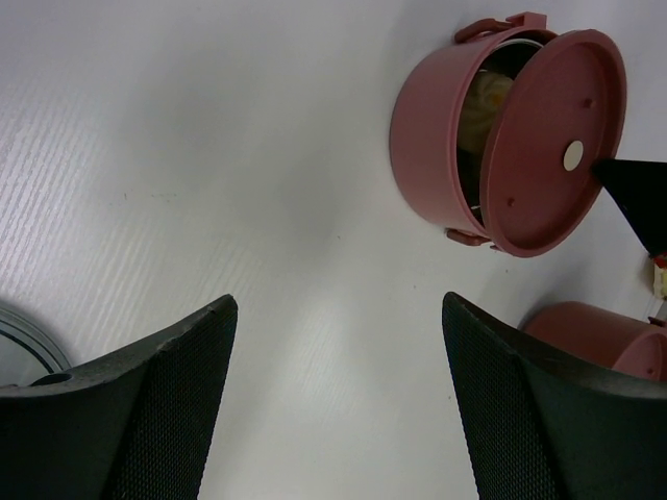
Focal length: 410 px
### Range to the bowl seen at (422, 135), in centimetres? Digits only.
26.8

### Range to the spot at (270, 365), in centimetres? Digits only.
29.6

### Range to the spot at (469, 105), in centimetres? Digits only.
27.8

